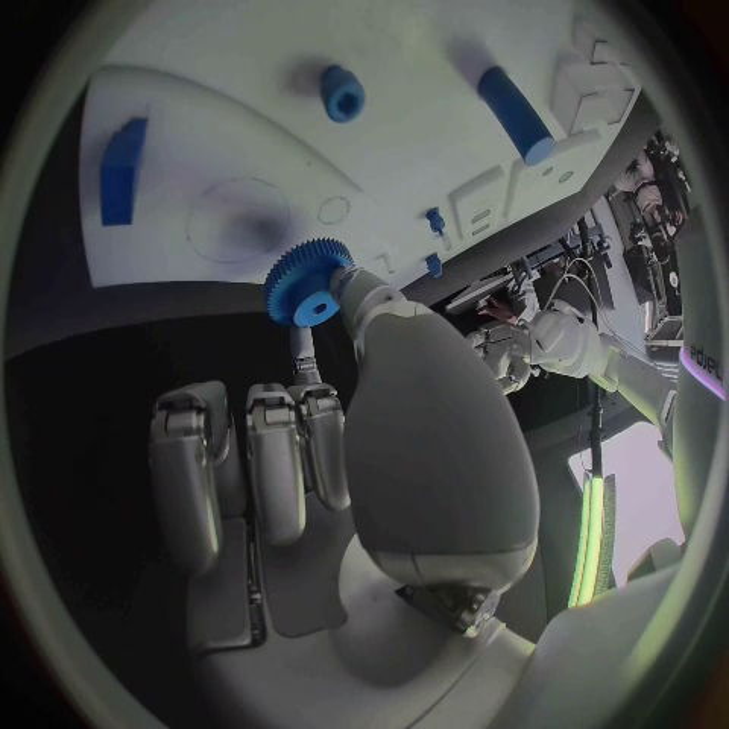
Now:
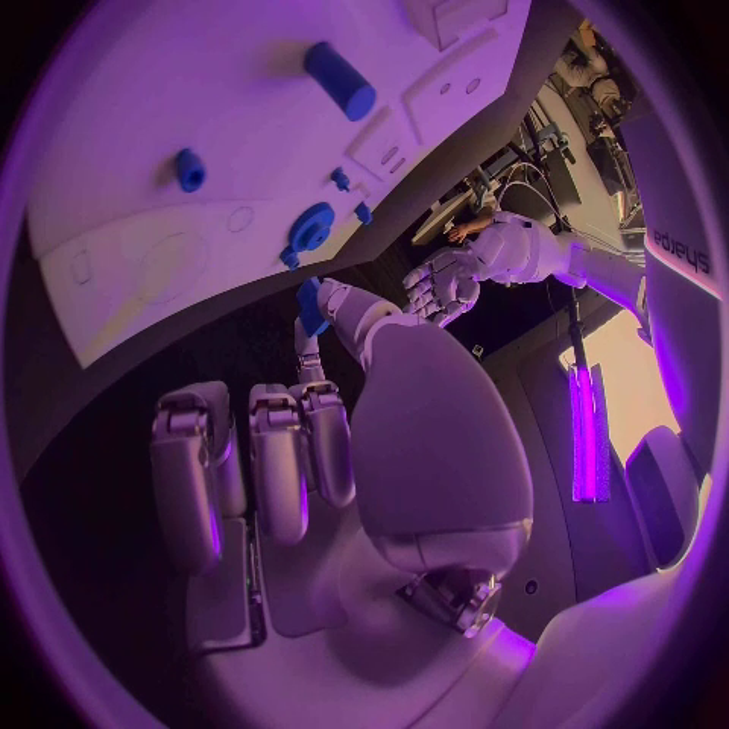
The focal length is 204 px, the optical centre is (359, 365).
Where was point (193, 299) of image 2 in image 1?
[247, 277]
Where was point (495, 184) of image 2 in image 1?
[536, 274]
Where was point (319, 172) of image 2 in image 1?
[421, 204]
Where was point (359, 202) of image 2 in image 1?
[433, 252]
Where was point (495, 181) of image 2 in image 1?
[536, 271]
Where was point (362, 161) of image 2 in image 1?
[459, 211]
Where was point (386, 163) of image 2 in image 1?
[475, 222]
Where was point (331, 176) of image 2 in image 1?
[427, 214]
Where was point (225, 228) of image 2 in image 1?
[316, 211]
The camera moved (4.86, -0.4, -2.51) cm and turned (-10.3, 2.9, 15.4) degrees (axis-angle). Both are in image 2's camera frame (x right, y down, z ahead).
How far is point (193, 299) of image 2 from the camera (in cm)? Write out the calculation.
In image 1: (247, 277)
Lens distortion: too large to triangulate
Depth by eye ≈ 16.0 cm
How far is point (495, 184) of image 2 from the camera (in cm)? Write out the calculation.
In image 1: (536, 274)
Lens distortion: too large to triangulate
Depth by eye ≈ 98.3 cm
